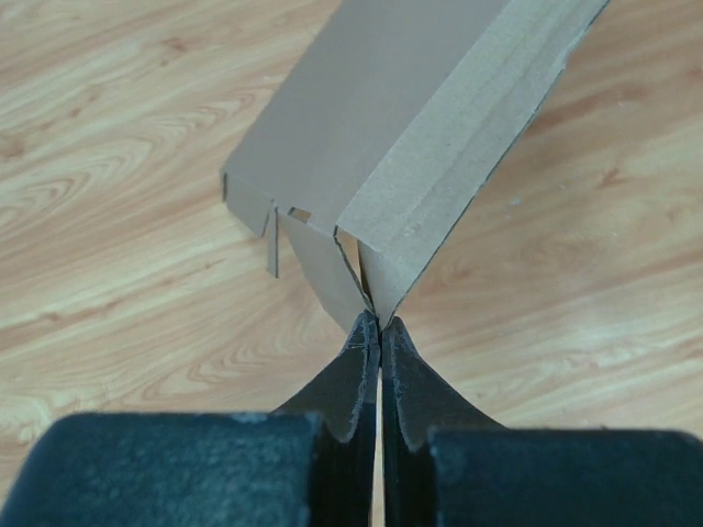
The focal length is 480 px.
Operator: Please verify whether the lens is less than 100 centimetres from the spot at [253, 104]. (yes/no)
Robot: Yes.
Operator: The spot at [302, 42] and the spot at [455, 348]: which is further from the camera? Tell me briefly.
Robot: I'd go with the spot at [302, 42].
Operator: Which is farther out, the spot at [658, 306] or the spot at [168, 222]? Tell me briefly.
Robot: The spot at [168, 222] is farther.
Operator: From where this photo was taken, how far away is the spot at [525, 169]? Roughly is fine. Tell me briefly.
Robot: 37 centimetres, roughly.
